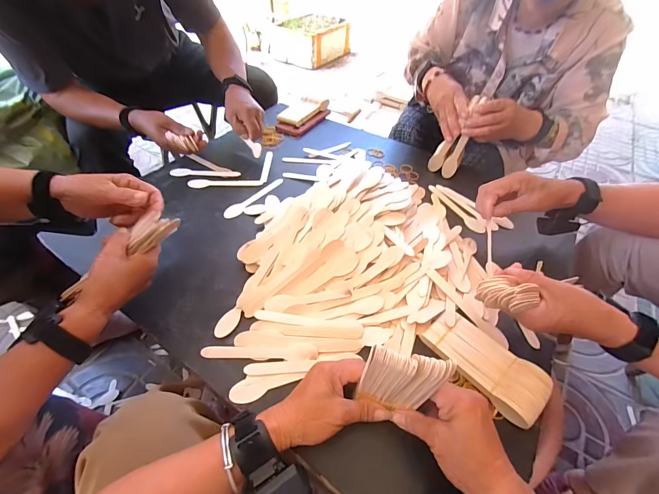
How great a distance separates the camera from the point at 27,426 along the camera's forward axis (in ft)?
1.110

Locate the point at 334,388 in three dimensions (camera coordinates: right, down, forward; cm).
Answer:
(0.6, 15.2, 34.2)

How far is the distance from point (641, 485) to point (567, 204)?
0.430m

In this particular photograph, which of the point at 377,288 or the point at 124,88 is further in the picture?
the point at 124,88

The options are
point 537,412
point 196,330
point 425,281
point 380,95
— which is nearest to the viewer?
point 537,412

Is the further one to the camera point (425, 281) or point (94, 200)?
point (425, 281)

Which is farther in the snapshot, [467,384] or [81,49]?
[81,49]

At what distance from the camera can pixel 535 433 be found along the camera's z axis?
1.284ft

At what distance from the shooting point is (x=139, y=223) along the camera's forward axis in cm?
44.5

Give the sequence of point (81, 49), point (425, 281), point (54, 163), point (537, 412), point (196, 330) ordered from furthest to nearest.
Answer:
point (54, 163), point (81, 49), point (425, 281), point (196, 330), point (537, 412)

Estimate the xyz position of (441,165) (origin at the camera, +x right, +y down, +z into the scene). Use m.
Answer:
(0.255, -0.185, 0.725)

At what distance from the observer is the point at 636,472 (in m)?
0.471

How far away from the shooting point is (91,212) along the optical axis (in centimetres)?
43.9

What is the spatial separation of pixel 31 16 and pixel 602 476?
1252 mm

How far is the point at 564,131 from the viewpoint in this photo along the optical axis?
711 millimetres

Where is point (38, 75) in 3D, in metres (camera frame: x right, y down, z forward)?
(-0.563, -0.333, 0.618)

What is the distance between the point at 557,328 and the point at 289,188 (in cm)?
50.8

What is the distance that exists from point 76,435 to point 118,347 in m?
0.580

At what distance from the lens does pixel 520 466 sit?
382 mm

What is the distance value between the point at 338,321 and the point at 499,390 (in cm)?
22.0

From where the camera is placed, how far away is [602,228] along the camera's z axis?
0.656 meters

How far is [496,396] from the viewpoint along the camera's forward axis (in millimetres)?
394

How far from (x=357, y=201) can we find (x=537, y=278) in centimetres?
29.8
